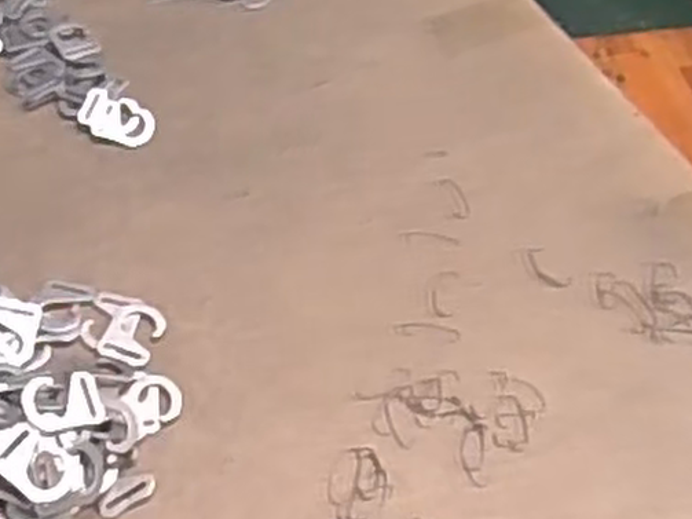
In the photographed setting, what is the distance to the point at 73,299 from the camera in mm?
643

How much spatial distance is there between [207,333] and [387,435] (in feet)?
0.424

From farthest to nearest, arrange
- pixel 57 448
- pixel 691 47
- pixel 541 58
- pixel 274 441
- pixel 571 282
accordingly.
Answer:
pixel 691 47 → pixel 541 58 → pixel 571 282 → pixel 274 441 → pixel 57 448

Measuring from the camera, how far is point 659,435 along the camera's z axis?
1.988 ft

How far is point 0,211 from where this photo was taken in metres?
0.696

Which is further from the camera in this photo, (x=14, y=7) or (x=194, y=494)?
(x=14, y=7)

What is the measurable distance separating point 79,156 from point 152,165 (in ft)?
0.189

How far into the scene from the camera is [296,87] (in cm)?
76.4

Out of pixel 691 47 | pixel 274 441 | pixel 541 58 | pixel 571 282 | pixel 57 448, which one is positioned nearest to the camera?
pixel 57 448

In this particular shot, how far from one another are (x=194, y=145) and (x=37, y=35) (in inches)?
7.28

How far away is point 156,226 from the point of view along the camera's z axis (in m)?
0.688

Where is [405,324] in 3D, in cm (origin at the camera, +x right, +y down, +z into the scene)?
(3.7, 4.1, 64.7)

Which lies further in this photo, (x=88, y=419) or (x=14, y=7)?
(x=14, y=7)

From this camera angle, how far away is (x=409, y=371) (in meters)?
0.625

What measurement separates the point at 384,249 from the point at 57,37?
1.107 feet

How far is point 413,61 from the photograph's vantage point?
788 mm

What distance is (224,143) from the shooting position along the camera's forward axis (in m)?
0.732

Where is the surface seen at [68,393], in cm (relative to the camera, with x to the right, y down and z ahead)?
(-15.8, 7.6, 55.8)

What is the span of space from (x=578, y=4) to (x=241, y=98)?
152.8 cm

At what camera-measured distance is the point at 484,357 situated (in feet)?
2.082

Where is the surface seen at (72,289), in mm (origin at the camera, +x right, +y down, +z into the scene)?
(-182, 20, 649)

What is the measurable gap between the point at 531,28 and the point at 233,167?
0.906ft
